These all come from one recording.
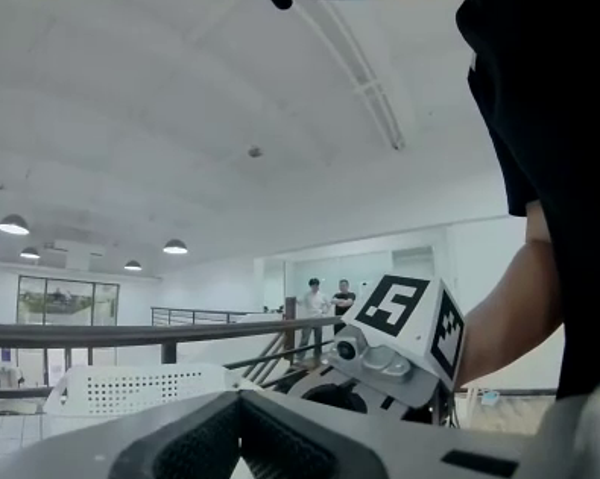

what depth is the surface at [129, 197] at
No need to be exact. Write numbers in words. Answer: Four hundred five centimetres.
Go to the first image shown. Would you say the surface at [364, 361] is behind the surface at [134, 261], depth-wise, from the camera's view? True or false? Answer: False.
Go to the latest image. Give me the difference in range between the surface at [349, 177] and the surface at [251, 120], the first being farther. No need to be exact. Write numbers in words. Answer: Eighty-four centimetres.
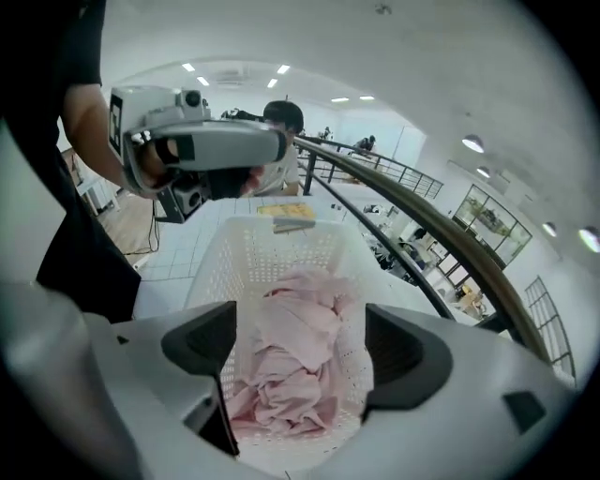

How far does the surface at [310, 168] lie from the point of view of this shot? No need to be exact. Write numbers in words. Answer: One hundred twelve centimetres.
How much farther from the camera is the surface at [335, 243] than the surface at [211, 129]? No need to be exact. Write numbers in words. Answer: Twenty-four centimetres.
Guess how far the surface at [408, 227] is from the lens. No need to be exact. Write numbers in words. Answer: Six hundred twenty-seven centimetres.
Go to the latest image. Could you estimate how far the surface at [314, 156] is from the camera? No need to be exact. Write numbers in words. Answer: One hundred six centimetres.
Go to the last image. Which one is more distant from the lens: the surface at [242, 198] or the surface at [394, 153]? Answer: The surface at [394, 153].
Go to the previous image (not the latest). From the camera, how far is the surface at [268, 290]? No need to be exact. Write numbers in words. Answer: Five hundred sixty-nine centimetres.
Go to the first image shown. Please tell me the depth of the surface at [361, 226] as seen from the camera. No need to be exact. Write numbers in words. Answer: Three hundred seventy centimetres.
